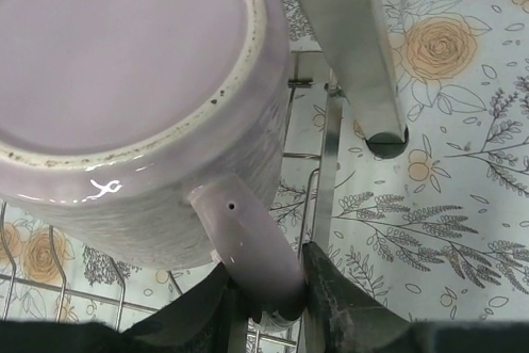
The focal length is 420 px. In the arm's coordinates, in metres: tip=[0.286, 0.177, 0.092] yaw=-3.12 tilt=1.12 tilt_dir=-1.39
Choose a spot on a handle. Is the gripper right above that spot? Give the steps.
Handle: pixel (260, 260)
Where the gripper would land: (277, 251)
Offset right in the image ≈ 0.011 m, ignoring height (the point only appears left of the landing spot because of the viewpoint)
Offset up in the image ≈ -0.007 m
Image right, in the arm's axes = (cos(yaw), sin(yaw)) = (cos(-3.12), sin(-3.12)) = (-1.000, -0.022)
Image up, in the arm's axes = (-sin(yaw), cos(yaw)) = (0.022, -1.000)
Move = offset right × image right + offset up × image up = 0.011 × (-1.000, -0.022) + (-0.007) × (0.022, -1.000) = (-0.011, 0.007) m
New position = tip + move = (0.286, 0.177) + (-0.011, 0.007) = (0.275, 0.184) m
Distance to move = √((-0.011)² + 0.007²) = 0.013 m
Lined up (within 0.02 m)? 0.013 < 0.02, so yes
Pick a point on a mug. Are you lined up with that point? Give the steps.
Mug: pixel (113, 71)
Where the gripper would land: (277, 251)
Offset right in the image ≈ -0.026 m
Offset up in the image ≈ 0.044 m
Image right, in the arm's axes = (cos(yaw), sin(yaw)) = (cos(-3.12), sin(-3.12)) = (-1.000, -0.022)
Image up, in the arm's axes = (-sin(yaw), cos(yaw)) = (0.022, -1.000)
Move = offset right × image right + offset up × image up = -0.026 × (-1.000, -0.022) + 0.044 × (0.022, -1.000) = (0.027, -0.043) m
New position = tip + move = (0.286, 0.177) + (0.027, -0.043) = (0.313, 0.134) m
Distance to move = √(0.027² + (-0.043)²) = 0.051 m
Lined up (within 0.02 m)? 0.051 ≥ 0.02, so no
